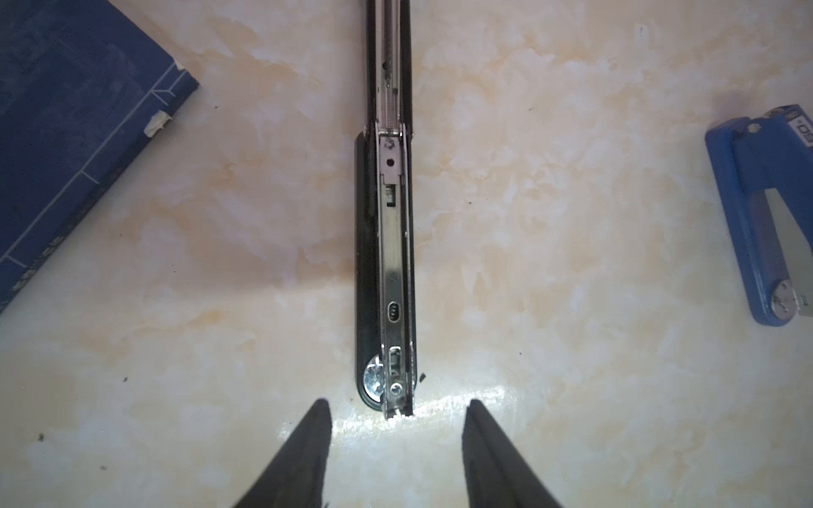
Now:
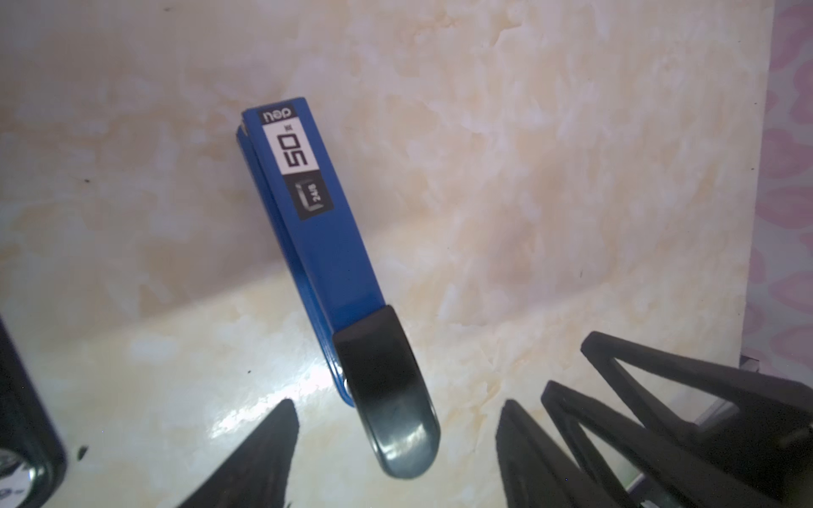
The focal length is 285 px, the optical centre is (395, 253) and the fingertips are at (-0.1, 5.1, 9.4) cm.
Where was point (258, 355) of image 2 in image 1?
[528, 342]
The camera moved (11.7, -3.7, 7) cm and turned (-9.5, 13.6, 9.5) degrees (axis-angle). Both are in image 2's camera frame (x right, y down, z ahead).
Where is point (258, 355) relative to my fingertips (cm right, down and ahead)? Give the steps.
In image 1: (528, 342)
Lens distortion: small
Without the rotation = (528, 342) rotated by (9.5, -13.6, -9.5) degrees = (458, 272)
Parallax in x = 458 - 258 = 200 px
Pixels from centre = 458 - 395 = 63 px
Depth = (focal length · move right - pixels from centre · move ahead) / parallax = (285 · 11.7 - 63 · 7) / 200 = (3334.5 - 441) / 200 = 2893.5 / 200 = 14.5 cm
Right of the camera ≈ -6.9 cm
Down from the camera ≈ 4.8 cm
From the fingertips = (right, down, depth) - fingertips = (-6.9, 4.8, 14.5) - (-0.1, 5.1, 9.4) = (-6.8, -0.3, 5.1) cm
Would closing now pinch that exact spot? no
